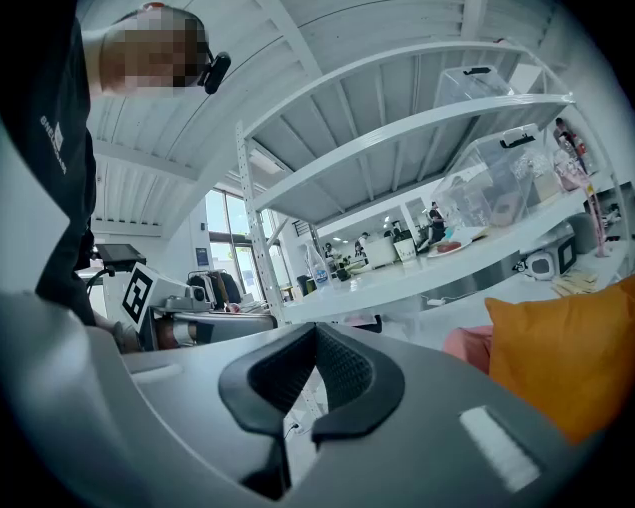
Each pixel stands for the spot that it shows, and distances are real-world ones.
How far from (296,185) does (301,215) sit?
0.38m

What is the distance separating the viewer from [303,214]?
2.759ft

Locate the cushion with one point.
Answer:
(569, 359)

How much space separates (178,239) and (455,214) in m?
4.47

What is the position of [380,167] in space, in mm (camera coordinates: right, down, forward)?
(279, -380, 584)

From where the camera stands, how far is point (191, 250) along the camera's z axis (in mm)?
3027

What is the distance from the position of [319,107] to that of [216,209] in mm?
4925

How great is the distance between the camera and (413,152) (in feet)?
1.67

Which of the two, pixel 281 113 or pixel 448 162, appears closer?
pixel 281 113

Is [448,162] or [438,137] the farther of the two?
[448,162]

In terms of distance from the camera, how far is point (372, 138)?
368 millimetres

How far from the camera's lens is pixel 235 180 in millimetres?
4504

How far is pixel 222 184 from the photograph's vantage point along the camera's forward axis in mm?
4220

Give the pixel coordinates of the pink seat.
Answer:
(467, 344)

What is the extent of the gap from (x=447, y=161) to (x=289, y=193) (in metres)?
0.91

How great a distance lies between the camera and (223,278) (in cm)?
319.6

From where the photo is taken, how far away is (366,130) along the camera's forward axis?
0.81 m

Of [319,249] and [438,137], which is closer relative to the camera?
[438,137]

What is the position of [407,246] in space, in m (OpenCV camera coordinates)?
(0.323, -0.025, 0.498)
